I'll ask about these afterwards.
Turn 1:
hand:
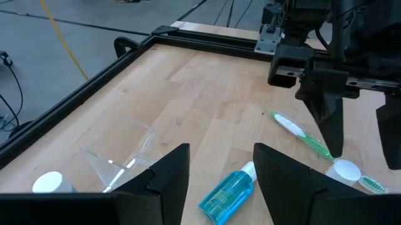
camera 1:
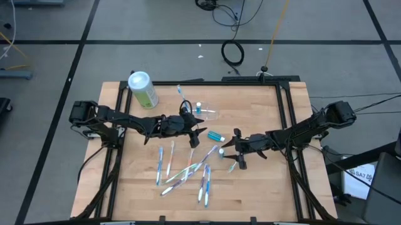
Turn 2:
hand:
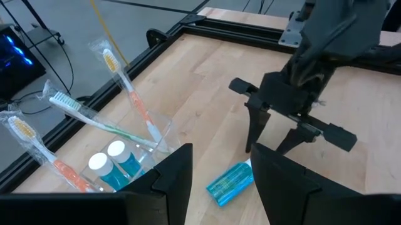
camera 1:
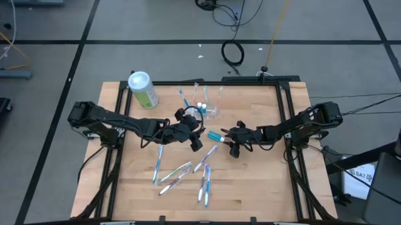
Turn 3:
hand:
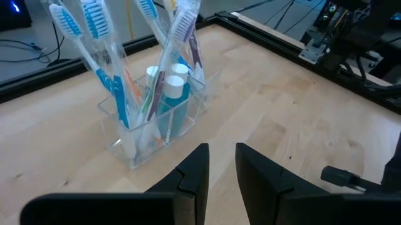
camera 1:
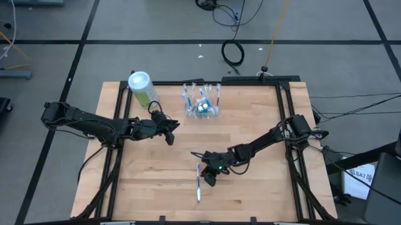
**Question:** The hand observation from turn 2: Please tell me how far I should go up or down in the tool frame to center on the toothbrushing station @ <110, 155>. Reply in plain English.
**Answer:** In the eye-in-hand camera, the up/down gap between the gripper's aim and the toothbrushing station @ <110, 155> is 7.6cm down.

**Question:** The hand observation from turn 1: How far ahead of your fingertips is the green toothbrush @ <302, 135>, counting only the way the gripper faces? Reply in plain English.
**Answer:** Moving straight along its axis, the tool tip reaches the level of the green toothbrush @ <302, 135> after 18.9cm.

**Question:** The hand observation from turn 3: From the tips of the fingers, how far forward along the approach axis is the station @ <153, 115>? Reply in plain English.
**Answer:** The approach depth from the fingertips to the station @ <153, 115> is about 12.1cm.

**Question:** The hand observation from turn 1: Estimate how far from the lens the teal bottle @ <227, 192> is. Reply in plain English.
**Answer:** The range from the camera to the teal bottle @ <227, 192> is 24.0cm.

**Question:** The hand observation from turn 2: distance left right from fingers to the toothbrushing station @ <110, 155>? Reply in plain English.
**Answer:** With respect to the gripper tips, the lateral displacement of the toothbrushing station @ <110, 155> is 12.2cm left.

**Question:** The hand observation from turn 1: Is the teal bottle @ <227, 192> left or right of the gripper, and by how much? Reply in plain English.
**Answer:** The side-to-side move that centers the gripper on the teal bottle @ <227, 192> is 1.9cm right.

